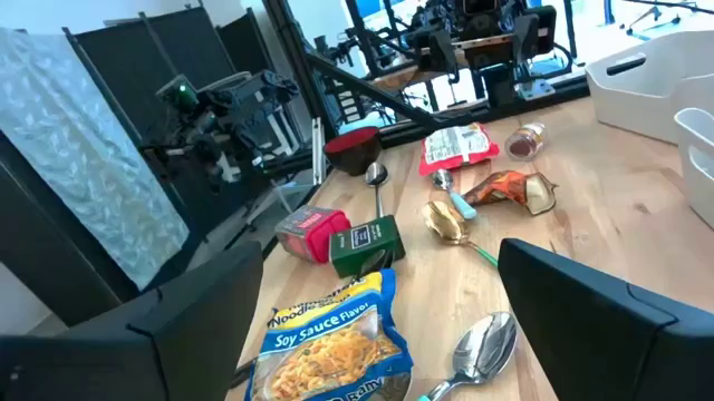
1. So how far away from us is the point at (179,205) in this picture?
The point at (179,205) sits about 2850 millimeters away.
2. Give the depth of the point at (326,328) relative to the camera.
It's about 271 millimeters away.
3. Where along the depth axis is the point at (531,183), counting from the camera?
I'd say 375 millimeters.
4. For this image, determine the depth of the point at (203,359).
Somewhere near 73 millimeters.
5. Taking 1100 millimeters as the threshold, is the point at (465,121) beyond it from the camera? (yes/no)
no
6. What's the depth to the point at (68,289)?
It's roughly 2031 millimeters from the lens.
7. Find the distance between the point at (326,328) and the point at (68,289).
Approximately 2412 millimeters.
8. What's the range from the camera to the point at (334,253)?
That's 411 millimeters.
